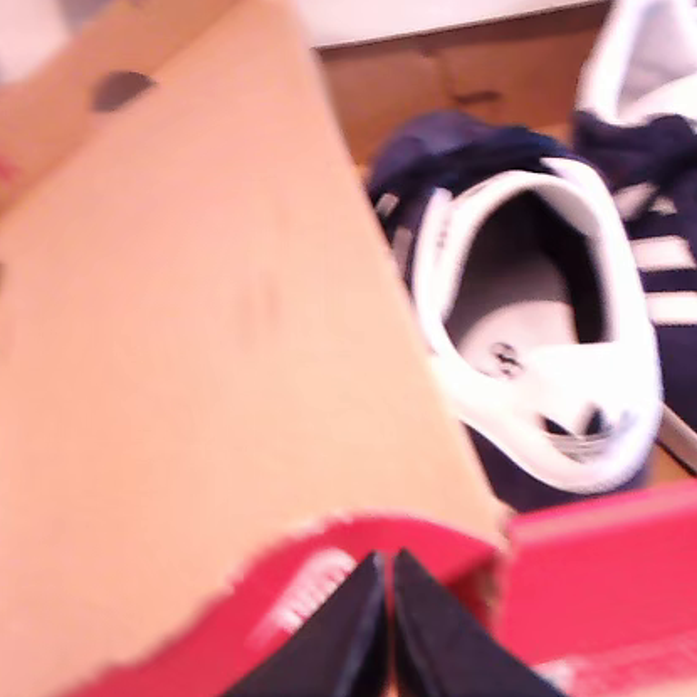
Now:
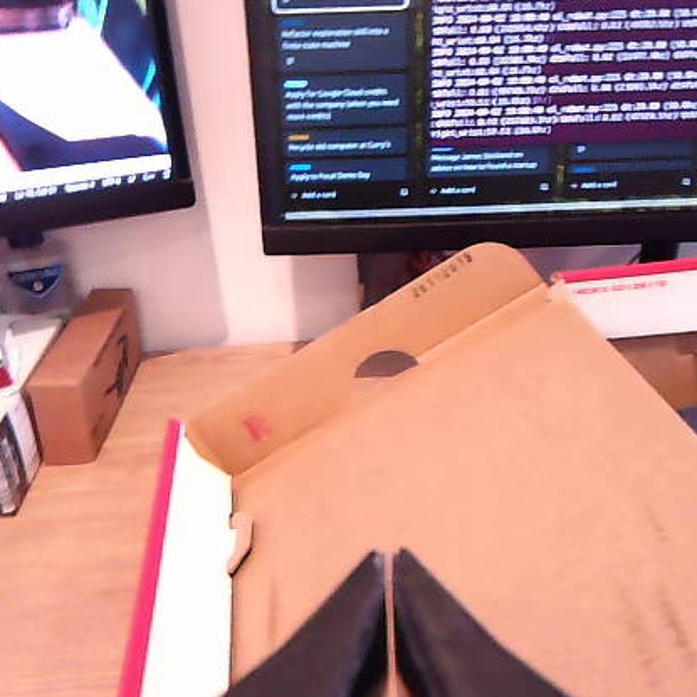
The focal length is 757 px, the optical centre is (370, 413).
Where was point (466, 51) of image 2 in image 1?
out of view
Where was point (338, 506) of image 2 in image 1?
[66, 237]
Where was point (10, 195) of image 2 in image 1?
out of view
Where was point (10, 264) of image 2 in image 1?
out of view
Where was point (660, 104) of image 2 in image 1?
out of view
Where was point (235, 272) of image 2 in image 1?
out of view
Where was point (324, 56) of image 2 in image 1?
out of view
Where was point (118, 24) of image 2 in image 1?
out of view
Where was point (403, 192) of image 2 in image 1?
out of view
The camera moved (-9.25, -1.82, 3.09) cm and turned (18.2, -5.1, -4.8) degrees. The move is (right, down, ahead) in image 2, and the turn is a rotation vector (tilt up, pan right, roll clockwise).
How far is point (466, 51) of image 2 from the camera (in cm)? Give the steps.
Match in image 1: out of view, so can't triangulate
Depth by eye ≈ 40.6 cm
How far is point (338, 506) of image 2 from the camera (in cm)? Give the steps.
Match in image 1: (66, 237)
Lens distortion: small
Without the rotation = (66, 237) rotated by (-18.2, 5.1, 4.8) degrees = (154, 462)
Parallax in x = 154 − 338 = -184 px
Pixels from centre = 154 − 370 = -216 px
Depth = (focal length × move right − pixels from centre × move ahead) ÷ parallax = (757 × (-9.25) − (-216) × 3.09) ÷ (-184) = (-7002.25 − (-667.44)) ÷ (-184) = -6334.81 ÷ (-184) = 34.4 cm
